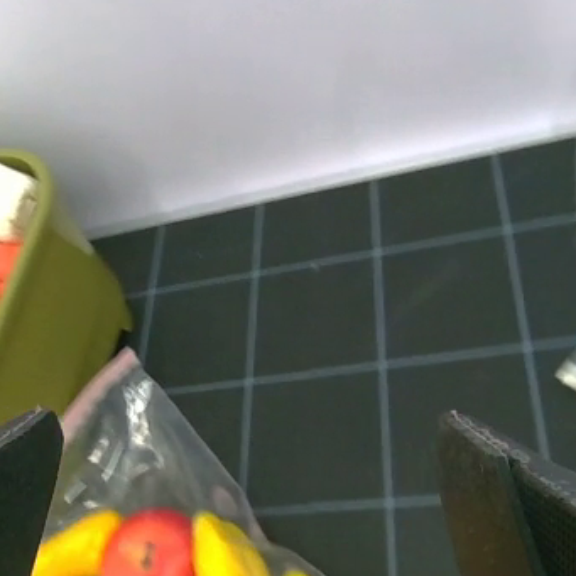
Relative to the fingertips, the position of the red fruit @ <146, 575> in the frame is lower.
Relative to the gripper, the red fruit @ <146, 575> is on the left.
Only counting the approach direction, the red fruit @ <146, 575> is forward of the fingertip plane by 3 in.
